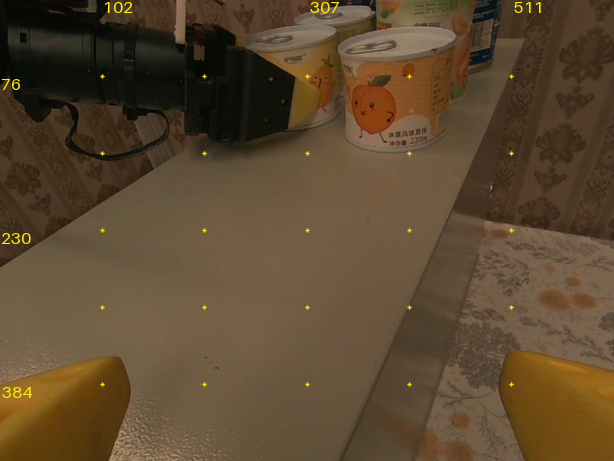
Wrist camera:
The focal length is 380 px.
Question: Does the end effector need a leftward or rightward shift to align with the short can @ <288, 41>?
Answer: left

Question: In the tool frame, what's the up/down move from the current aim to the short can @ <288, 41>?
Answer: 8.1cm up

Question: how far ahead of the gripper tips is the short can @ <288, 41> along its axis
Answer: approximately 23.5cm

